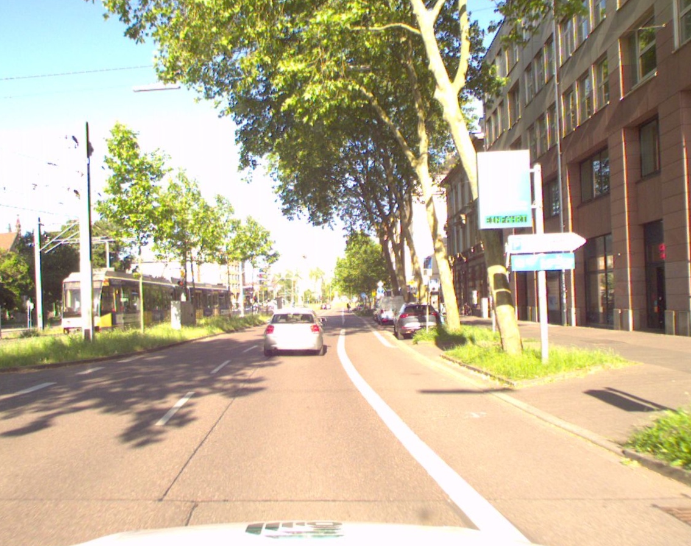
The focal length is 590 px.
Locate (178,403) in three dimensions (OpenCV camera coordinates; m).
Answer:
(-2.60, 1.98, 8.79)

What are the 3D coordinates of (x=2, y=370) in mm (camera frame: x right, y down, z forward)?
(-8260, 2310, 13275)

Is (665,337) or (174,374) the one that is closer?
(174,374)

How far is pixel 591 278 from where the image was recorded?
28.1 metres

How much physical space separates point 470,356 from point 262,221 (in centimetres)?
3824

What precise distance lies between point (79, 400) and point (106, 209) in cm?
1497

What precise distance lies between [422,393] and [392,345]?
11548mm

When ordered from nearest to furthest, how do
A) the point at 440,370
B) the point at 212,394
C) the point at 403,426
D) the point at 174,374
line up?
the point at 403,426
the point at 212,394
the point at 174,374
the point at 440,370

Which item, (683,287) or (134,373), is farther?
(683,287)

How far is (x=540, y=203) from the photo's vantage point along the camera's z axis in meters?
33.9

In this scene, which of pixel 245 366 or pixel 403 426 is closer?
pixel 403 426

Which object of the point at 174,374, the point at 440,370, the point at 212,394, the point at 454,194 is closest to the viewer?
the point at 212,394

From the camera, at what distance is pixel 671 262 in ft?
64.7

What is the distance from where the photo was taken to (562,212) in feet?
95.9

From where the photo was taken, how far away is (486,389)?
10.5 m

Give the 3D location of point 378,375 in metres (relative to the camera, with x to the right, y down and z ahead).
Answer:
(0.62, 2.13, 12.36)

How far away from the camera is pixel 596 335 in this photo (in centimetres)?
2094

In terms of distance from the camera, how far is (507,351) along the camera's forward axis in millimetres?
13109

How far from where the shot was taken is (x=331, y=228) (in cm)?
5031

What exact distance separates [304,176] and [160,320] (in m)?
12.4

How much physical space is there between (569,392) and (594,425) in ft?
7.94

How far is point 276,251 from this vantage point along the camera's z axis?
50.4 metres

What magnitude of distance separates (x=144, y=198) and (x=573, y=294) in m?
19.3
